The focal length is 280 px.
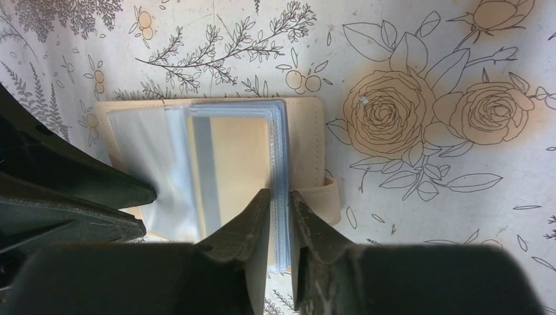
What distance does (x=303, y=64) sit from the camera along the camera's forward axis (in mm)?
141

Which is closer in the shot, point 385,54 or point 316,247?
point 316,247

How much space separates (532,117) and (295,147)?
10.0 cm

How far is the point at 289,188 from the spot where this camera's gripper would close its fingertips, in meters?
0.009

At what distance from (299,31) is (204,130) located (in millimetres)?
75

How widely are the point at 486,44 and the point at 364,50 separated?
4.7 centimetres

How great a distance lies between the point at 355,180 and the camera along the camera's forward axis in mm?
146

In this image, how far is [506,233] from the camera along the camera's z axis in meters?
0.124

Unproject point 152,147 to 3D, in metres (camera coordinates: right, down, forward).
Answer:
(-0.085, -0.008, 0.188)

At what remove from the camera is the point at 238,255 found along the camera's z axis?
6.6 cm

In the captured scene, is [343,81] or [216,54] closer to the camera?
[343,81]

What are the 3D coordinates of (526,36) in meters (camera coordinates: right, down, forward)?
(0.092, -0.046, 0.105)

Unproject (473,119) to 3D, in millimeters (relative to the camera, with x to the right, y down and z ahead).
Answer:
(81, -17, 118)

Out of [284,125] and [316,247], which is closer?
[316,247]

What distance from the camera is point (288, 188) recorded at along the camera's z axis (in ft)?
0.504

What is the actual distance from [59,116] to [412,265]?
286mm

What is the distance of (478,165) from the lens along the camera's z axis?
0.122 meters

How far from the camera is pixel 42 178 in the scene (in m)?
0.182

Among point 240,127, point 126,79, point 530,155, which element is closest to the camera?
point 530,155

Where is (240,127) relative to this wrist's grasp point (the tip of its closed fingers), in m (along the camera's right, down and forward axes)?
(-0.021, -0.036, 0.004)

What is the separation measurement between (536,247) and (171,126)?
0.195 meters

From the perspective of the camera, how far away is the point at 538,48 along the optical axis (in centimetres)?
10.5

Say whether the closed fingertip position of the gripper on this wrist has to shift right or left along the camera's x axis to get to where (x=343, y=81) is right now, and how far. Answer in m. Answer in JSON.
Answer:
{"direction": "right", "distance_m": 0.031}

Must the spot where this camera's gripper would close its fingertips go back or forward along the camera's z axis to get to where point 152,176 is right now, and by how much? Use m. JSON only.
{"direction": "forward", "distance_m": 0.048}

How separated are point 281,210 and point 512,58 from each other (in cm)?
12.1

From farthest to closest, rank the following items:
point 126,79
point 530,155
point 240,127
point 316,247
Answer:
point 126,79 > point 240,127 > point 530,155 > point 316,247

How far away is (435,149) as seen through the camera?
0.127 meters
